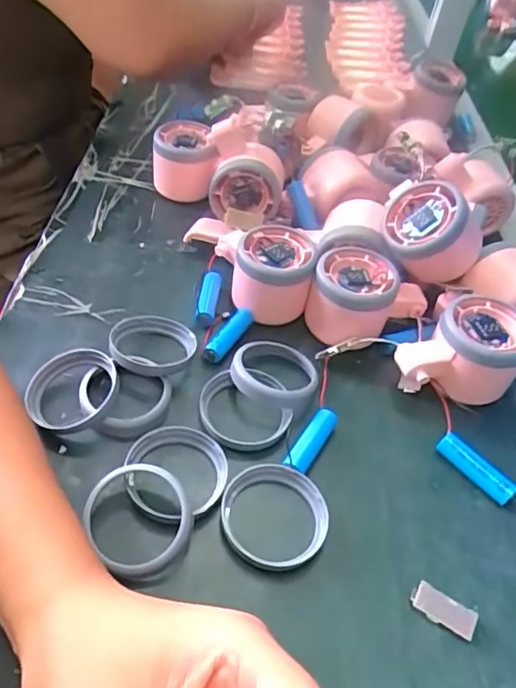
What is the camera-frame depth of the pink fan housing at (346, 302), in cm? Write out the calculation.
Edge pixels: (341, 246), (341, 342)
Real span across the line of sight ≈ 6.8 cm
Span in the image = 342 - 246 = 96 px
Focal length ≈ 560 px
Distance = focal length · real span / span in the image = 560 · 6.8 / 96 = 39.7 cm
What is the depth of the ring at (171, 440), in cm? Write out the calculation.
Edge pixels: (126, 478), (227, 478)
Real span across the line of sight ≈ 5.8 cm
Span in the image = 227 - 126 = 101 px
Distance = focal length · real span / span in the image = 560 · 5.8 / 101 = 32.2 cm
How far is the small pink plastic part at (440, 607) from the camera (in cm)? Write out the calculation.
Edge pixels: (412, 591), (475, 629)
Real span across the line of sight ≈ 3.7 cm
Span in the image = √((475 - 412)² + (629 - 591)²) = 74 px
Distance = focal length · real span / span in the image = 560 · 3.7 / 74 = 28.0 cm
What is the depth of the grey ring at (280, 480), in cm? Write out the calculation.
Edge pixels: (219, 519), (329, 519)
Real span across the line of sight ≈ 6.1 cm
Span in the image = 329 - 219 = 110 px
Distance = focal length · real span / span in the image = 560 · 6.1 / 110 = 31.1 cm
